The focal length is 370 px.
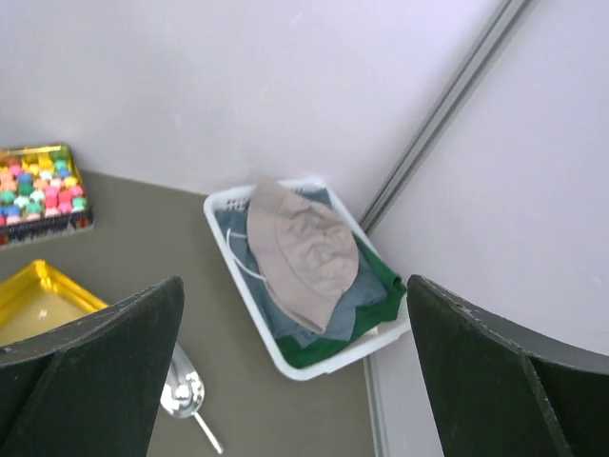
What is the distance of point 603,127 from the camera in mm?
377

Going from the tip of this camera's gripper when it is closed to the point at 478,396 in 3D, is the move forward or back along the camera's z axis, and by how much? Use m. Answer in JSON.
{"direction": "back", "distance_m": 0.058}

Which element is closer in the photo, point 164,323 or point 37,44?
point 164,323

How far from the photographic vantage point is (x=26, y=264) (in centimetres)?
57.4

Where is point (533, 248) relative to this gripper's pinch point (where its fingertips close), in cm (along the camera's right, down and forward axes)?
(26.7, -0.1, 27.6)

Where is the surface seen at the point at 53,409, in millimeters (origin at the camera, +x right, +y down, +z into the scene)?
(-48, 34, 71)

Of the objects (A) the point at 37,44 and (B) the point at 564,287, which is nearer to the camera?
(B) the point at 564,287

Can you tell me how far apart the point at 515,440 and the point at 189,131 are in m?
0.68

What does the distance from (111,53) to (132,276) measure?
35.1 cm

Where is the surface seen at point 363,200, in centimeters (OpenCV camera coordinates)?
(12.6, -6.7, 80.6)

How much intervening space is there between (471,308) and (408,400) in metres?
0.54

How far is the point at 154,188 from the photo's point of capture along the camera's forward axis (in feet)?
2.46

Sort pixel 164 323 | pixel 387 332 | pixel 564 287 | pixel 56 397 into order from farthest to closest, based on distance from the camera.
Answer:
pixel 387 332 → pixel 564 287 → pixel 164 323 → pixel 56 397

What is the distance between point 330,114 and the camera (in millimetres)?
649

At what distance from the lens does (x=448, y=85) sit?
60.5 centimetres

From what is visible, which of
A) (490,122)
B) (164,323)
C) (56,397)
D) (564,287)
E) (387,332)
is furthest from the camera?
(387,332)

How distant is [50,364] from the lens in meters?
0.07

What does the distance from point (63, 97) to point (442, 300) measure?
713mm

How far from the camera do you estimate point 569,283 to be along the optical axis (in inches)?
14.89

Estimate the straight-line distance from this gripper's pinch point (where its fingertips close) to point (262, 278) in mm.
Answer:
463

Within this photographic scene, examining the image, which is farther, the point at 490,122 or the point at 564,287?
the point at 490,122

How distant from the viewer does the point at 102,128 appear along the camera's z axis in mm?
661

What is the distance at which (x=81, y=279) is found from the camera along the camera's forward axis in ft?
1.93

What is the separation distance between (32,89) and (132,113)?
154 millimetres

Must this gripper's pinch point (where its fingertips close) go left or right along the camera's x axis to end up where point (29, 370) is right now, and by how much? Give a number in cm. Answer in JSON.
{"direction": "left", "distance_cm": 4.4}

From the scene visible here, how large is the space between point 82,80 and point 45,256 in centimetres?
29.0

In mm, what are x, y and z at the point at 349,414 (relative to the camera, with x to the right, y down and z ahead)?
(72, 291, 589)
